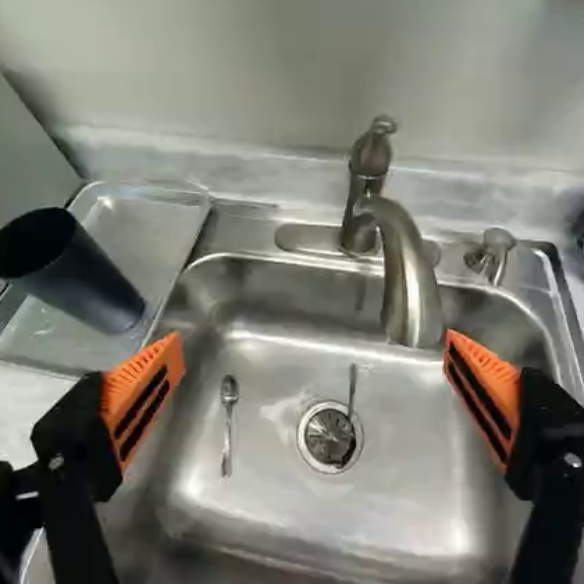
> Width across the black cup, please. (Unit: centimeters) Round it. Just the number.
8
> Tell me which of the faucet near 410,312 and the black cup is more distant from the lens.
black cup
